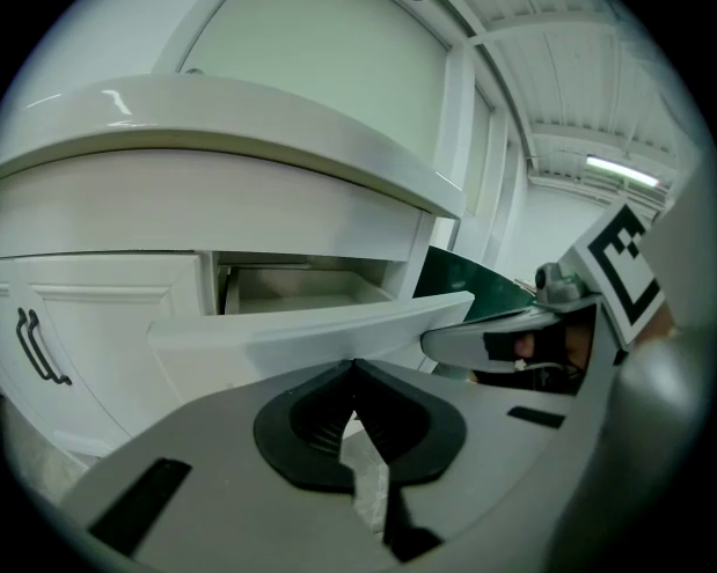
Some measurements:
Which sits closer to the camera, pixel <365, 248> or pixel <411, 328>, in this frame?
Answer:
Pixel <411, 328>.
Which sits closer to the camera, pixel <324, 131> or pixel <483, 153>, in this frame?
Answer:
Pixel <324, 131>.
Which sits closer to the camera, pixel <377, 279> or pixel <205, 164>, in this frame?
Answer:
Pixel <205, 164>.
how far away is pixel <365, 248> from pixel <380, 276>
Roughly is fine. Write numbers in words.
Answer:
Twelve centimetres.
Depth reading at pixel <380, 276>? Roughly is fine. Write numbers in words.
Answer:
Thirty-four centimetres.
